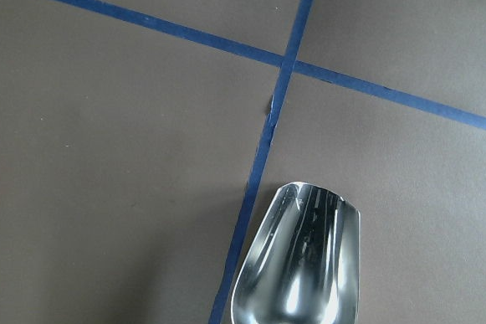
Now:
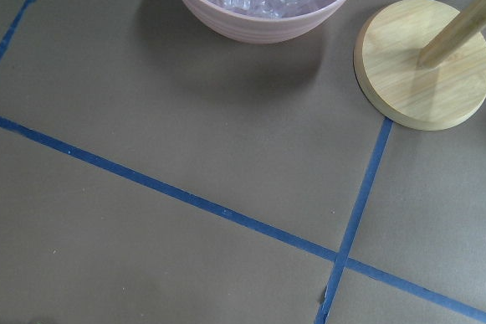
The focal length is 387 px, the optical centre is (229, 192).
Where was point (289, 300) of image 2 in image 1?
[230, 114]
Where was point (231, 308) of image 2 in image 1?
[166, 129]
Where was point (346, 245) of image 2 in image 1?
[293, 46]
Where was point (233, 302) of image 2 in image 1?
[168, 123]
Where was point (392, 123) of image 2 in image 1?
out of view
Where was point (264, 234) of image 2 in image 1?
[196, 42]
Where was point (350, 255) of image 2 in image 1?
[298, 58]
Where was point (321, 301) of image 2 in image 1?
[267, 112]
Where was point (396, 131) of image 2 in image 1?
out of view
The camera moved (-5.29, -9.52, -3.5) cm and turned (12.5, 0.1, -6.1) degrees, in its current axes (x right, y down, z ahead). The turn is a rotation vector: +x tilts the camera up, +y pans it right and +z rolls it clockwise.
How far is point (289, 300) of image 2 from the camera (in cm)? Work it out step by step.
In image 1: (230, 114)
Lens distortion: small
Without the rotation = (230, 114) rotated by (-12.5, -0.1, 6.1) degrees = (233, 200)
Disparity in y = 200 - 300 = -100 px
Pixels from centre = 200 - 192 = 8 px
Depth = (focal length * move down - pixels from centre * move ahead) / disparity = (387 * (-9.52) - 8 * (-3.5)) / (-100) = (-3684.24 - (-28)) / (-100) = -3656.24 / (-100) = 36.6 cm
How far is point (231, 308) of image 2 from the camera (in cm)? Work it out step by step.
In image 1: (166, 129)
Lens distortion: small
Without the rotation = (166, 129) rotated by (-12.5, -0.1, 6.1) degrees = (169, 208)
Disparity in y = 208 - 308 = -100 px
Pixels from centre = 208 - 192 = 16 px
Depth = (focal length * move down - pixels from centre * move ahead) / disparity = (387 * (-9.52) - 16 * (-3.5)) / (-100) = (-3684.24 - (-56)) / (-100) = -3628.24 / (-100) = 36.3 cm
